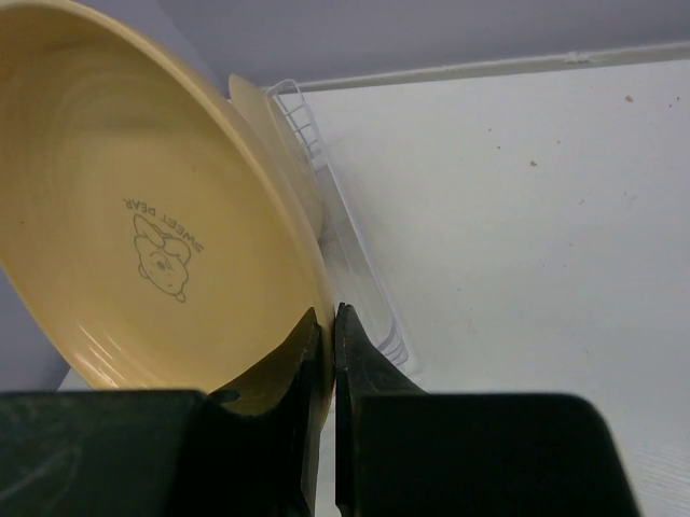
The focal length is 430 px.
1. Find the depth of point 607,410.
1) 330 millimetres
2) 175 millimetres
1
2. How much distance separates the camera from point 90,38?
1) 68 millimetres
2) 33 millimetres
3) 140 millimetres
3
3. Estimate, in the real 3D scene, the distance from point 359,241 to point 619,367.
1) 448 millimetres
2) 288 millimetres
2
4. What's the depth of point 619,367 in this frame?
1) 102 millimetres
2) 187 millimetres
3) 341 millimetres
3
